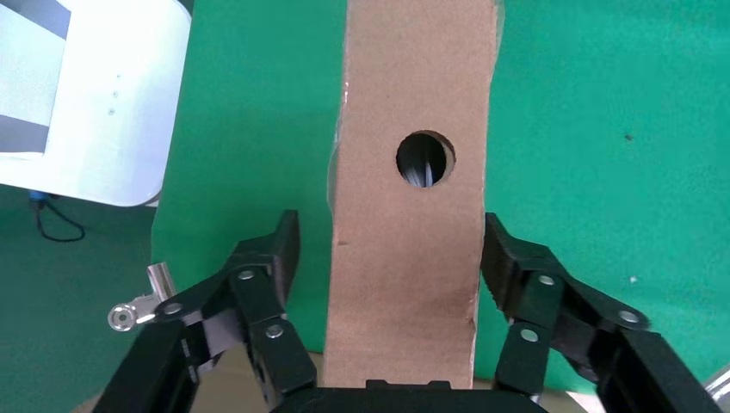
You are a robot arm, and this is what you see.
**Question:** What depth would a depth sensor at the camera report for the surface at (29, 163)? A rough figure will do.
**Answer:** The range from the camera to the surface at (29, 163) is 30 in.

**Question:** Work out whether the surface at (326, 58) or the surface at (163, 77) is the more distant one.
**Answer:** Comparing the surface at (163, 77) and the surface at (326, 58), the more distant object is the surface at (163, 77).

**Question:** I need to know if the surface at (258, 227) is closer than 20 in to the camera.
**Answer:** Yes

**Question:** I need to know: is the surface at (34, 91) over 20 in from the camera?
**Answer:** Yes

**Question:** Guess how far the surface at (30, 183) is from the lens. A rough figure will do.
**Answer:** The z-distance from the camera to the surface at (30, 183) is 30 in.

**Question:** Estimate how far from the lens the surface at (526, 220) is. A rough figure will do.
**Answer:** The surface at (526, 220) is at a depth of 15 in.

